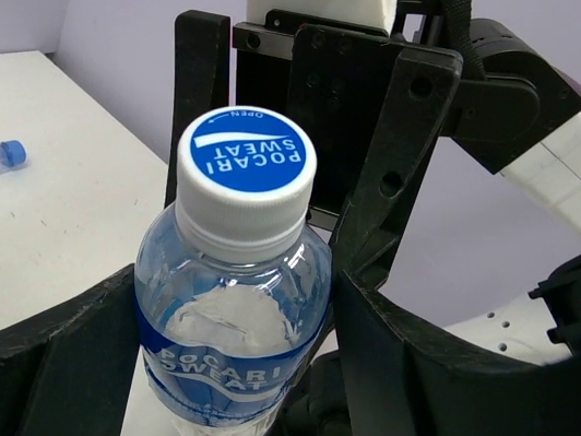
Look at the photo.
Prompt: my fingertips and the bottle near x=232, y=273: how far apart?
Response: About 0.042 m.

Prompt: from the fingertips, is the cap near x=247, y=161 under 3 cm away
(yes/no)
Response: No.

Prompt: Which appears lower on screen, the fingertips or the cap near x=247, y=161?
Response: The fingertips.

